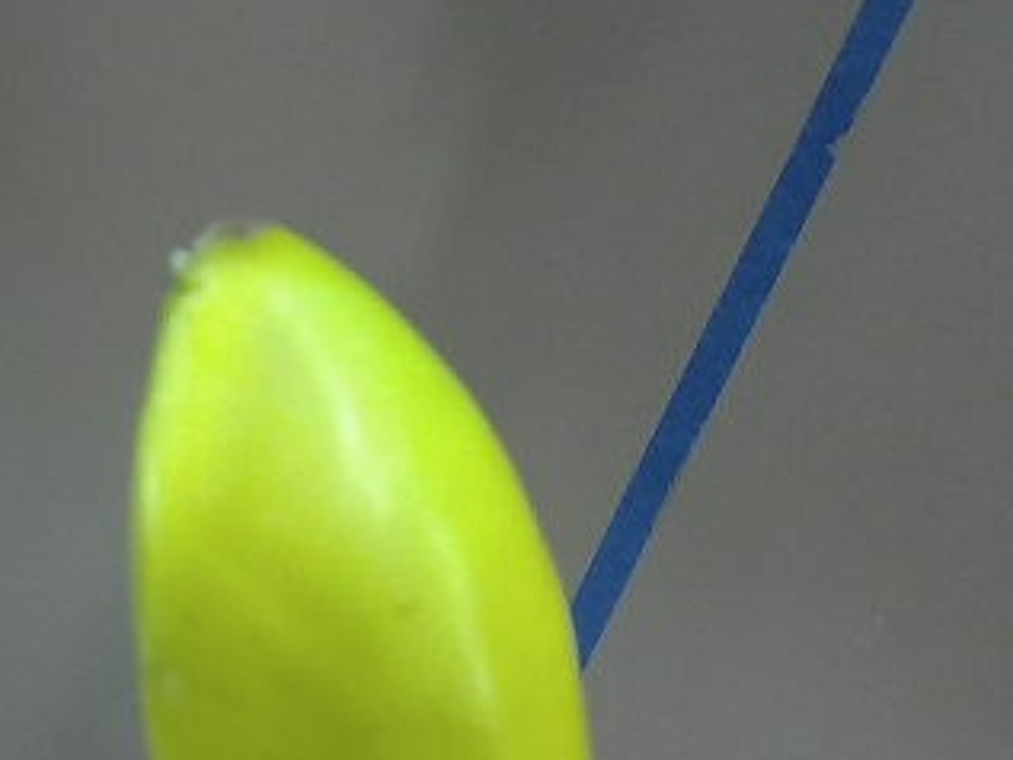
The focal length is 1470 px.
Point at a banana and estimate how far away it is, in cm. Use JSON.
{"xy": [362, 704], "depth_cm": 13.5}
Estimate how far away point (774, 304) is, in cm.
35.2
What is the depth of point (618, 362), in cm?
36.7
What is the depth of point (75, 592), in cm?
43.2
